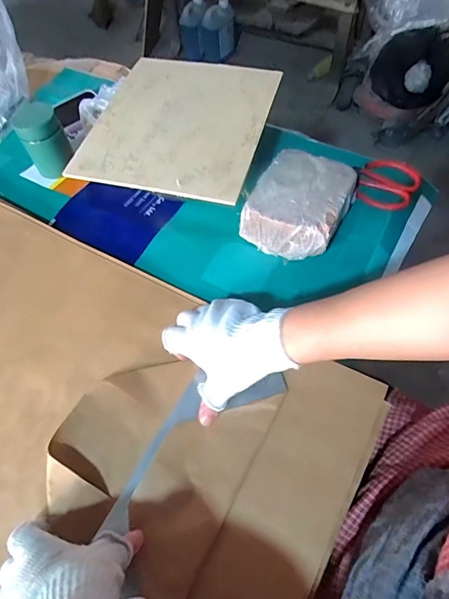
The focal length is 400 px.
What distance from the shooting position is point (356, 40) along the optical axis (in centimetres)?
191.2

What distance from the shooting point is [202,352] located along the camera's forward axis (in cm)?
41.8

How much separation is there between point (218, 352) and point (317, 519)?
0.600 ft

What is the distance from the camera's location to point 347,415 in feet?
1.40

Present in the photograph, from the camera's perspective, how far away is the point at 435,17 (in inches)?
64.31

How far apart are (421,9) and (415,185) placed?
1.52 m

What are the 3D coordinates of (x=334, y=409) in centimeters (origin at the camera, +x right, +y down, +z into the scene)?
(11.7, 11.7, 43.1)

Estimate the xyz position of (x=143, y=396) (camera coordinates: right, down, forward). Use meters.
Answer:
(-0.088, 0.106, 0.438)

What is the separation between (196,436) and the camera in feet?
1.35

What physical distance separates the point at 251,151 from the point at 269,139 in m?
0.17

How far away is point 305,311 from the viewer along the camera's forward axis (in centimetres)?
36.8

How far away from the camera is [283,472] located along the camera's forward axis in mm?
403

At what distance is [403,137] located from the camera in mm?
1638

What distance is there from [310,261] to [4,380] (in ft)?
1.30

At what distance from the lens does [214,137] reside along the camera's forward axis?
21.92 inches

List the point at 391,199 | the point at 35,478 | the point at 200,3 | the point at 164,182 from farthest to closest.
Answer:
the point at 200,3, the point at 391,199, the point at 164,182, the point at 35,478

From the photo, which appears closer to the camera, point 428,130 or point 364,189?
point 364,189

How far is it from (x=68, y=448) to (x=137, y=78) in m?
0.55

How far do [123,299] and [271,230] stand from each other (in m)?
0.21

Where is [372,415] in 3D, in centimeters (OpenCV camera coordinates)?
(15.6, 12.3, 42.7)

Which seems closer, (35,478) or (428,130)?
(35,478)

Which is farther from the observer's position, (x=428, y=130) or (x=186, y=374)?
(x=428, y=130)

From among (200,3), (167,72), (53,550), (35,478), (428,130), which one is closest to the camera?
(53,550)
